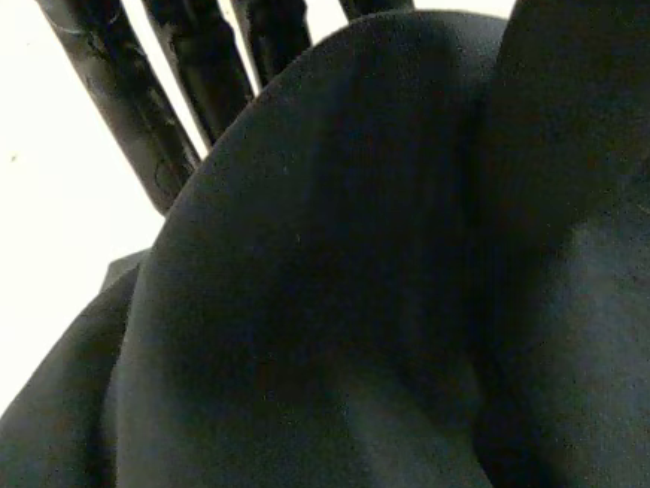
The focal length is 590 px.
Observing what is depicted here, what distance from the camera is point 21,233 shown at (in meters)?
0.673

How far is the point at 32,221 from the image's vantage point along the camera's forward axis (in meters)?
0.675

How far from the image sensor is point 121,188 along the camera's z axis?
2.309 ft

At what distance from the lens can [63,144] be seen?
663mm

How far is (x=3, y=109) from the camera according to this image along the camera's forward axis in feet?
2.060

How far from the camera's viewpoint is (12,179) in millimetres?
653

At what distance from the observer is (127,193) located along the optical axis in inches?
27.73

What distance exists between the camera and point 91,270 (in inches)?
22.99
